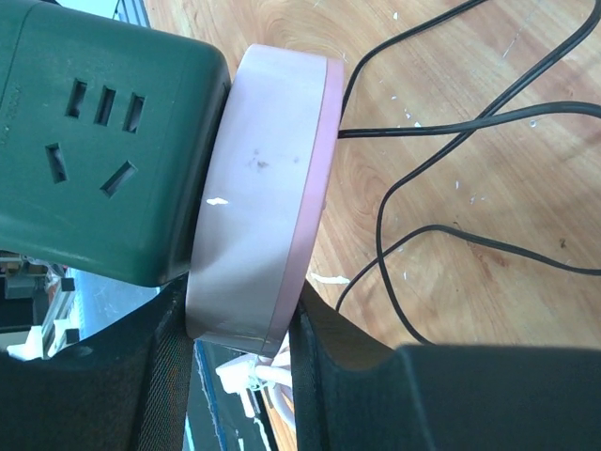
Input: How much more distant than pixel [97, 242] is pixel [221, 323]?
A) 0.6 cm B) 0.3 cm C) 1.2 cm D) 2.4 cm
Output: D)
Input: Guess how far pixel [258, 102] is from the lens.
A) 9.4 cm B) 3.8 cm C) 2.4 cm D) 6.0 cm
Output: A)
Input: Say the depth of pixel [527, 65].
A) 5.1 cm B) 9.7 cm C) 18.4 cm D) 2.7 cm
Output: C)
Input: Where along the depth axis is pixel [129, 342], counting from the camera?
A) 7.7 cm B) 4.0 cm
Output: A)
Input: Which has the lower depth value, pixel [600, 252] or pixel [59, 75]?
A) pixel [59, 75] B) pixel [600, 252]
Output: A)
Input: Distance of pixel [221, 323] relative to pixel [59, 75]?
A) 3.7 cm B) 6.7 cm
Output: B)
